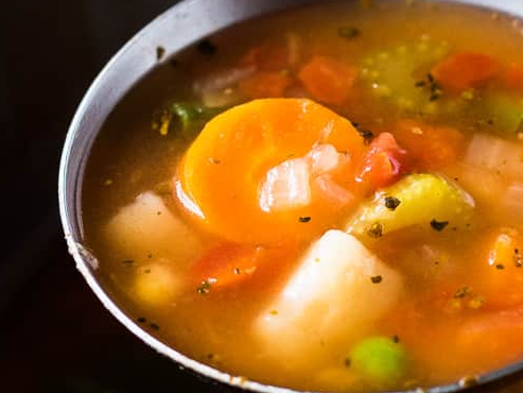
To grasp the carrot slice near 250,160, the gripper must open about 3 cm.
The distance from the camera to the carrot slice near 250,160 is 29 cm.
